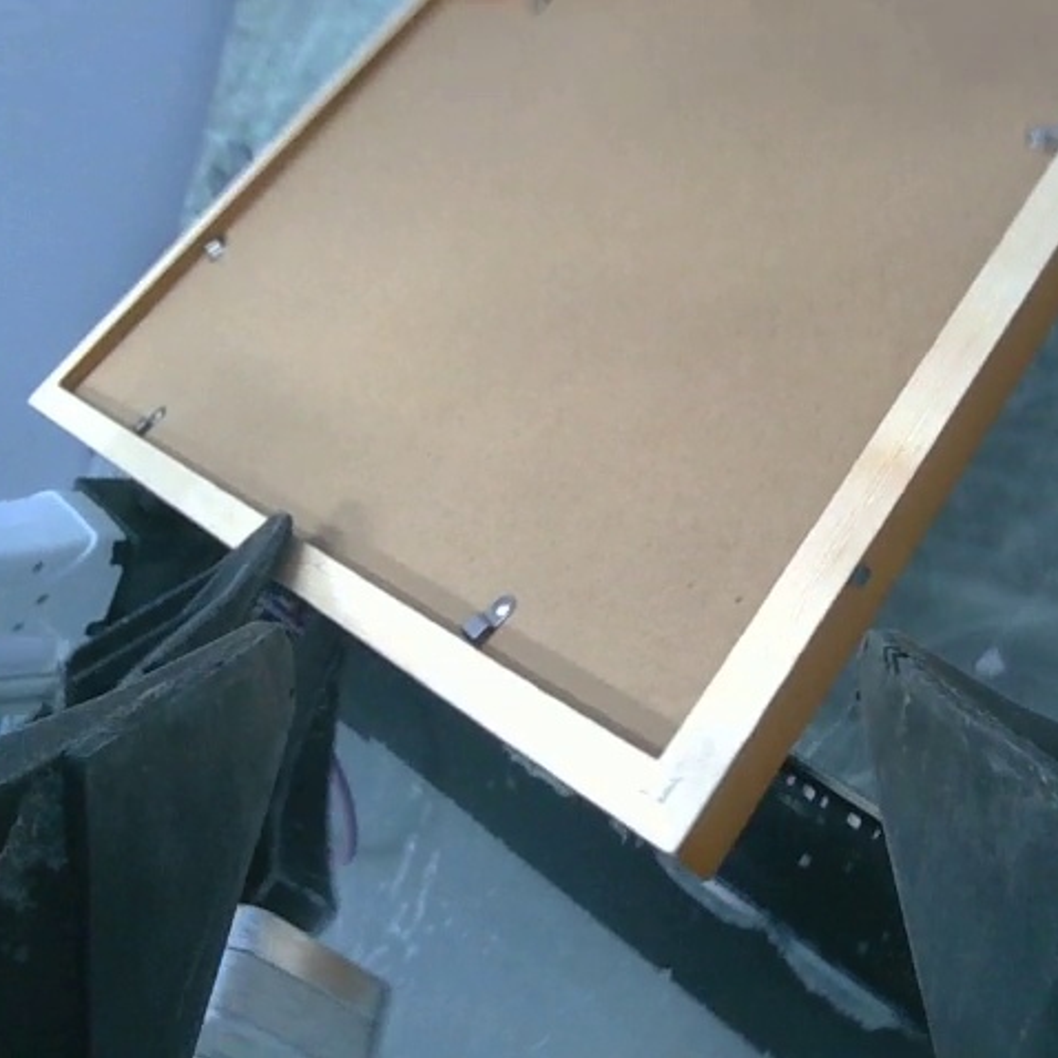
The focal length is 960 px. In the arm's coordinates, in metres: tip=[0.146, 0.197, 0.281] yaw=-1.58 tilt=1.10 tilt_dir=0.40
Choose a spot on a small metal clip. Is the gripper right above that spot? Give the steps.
Small metal clip: pixel (490, 618)
Going straight down, the gripper lands at: (791, 636)
Offset right in the picture: about -0.090 m
Offset up in the picture: about 0.003 m
Picture right, in the arm's axes = (cos(yaw), sin(yaw)) = (cos(-1.58), sin(-1.58)) = (-0.009, -1.000)
Picture up, in the arm's axes = (-sin(yaw), cos(yaw)) = (1.000, -0.009)
Move = offset right * picture right + offset up * picture up = -0.090 * (-0.009, -1.000) + 0.003 * (1.000, -0.009) = (0.004, 0.090) m
Target = tip + move = (0.146, 0.197) + (0.004, 0.090) = (0.150, 0.287) m
Distance to move = sqrt(0.004^2 + 0.090^2) = 0.090 m
Lined up (within 0.02 m)? 0.090 >= 0.02, so no
